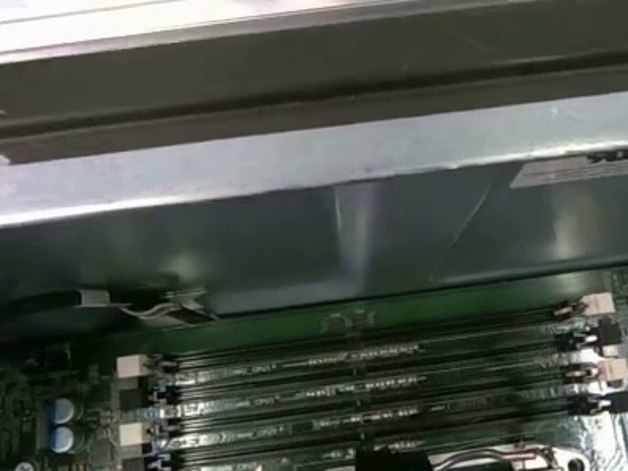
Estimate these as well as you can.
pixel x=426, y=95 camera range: 7.0 centimeters
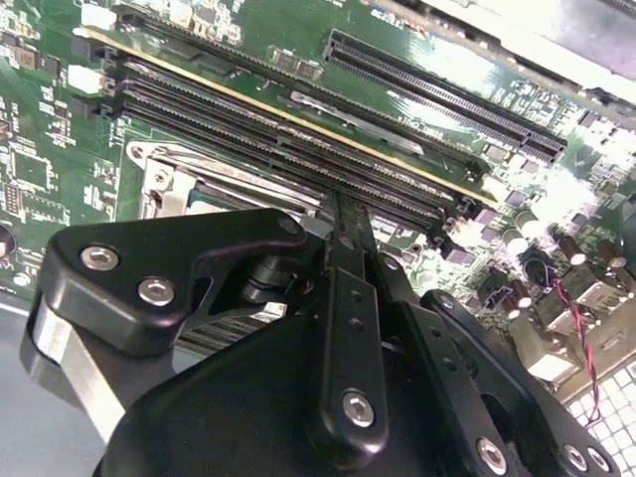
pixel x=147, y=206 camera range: 17.3 centimeters
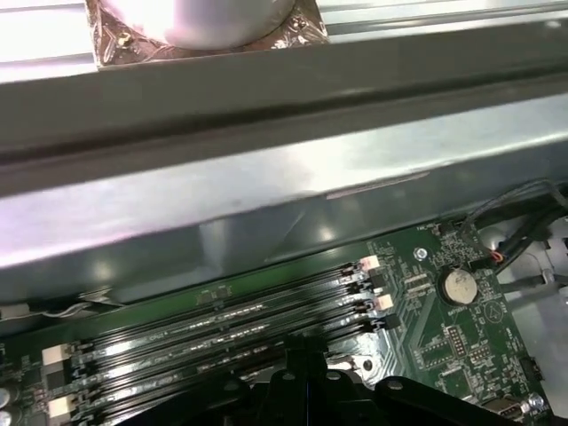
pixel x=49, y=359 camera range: 14.5 centimeters
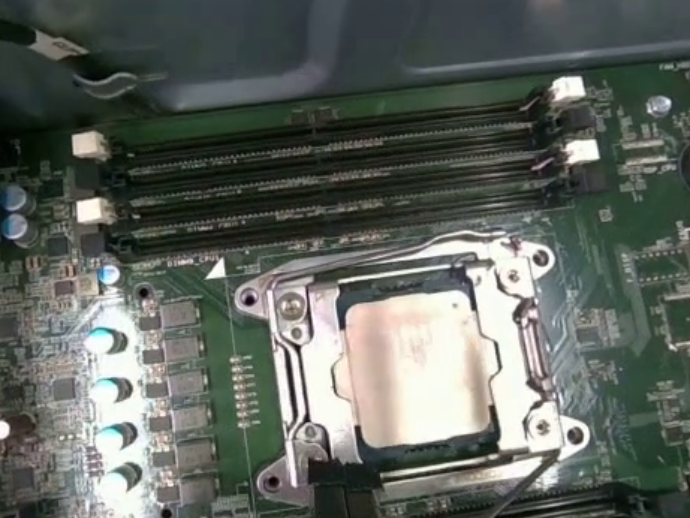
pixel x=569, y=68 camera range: 20.9 centimeters
